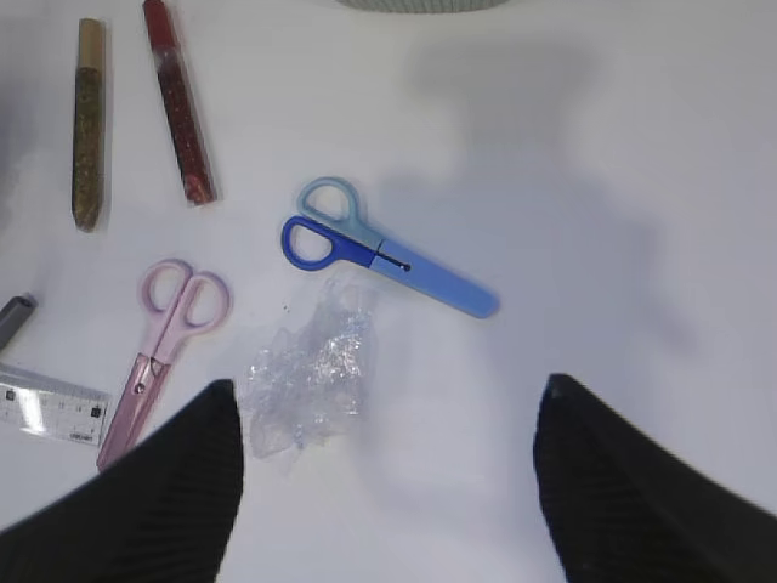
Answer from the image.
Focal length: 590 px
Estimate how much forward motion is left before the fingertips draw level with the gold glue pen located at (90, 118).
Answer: 26 cm
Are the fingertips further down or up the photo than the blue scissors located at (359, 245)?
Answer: down
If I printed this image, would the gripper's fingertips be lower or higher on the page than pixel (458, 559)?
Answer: higher
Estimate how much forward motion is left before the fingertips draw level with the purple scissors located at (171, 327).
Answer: 19 cm
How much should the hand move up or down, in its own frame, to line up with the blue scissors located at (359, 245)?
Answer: down by 5 cm
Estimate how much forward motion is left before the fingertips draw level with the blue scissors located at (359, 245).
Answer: 20 cm
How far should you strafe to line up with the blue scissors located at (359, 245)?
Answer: left by 1 cm
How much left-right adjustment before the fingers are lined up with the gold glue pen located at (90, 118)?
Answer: left by 17 cm
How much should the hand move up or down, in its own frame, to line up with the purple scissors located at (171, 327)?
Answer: down by 9 cm
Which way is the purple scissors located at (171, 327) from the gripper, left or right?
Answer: left
